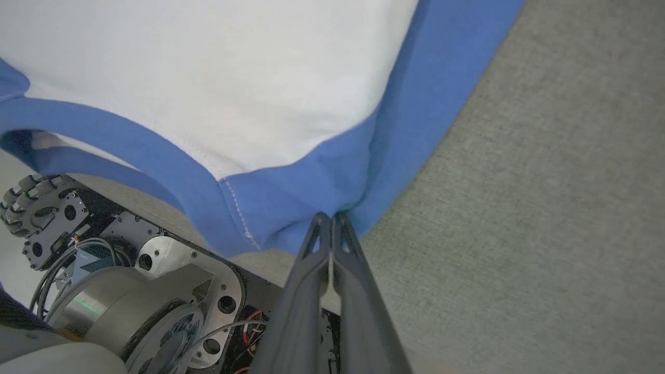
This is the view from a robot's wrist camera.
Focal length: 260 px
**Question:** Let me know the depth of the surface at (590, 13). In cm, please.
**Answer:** Approx. 9.1 cm

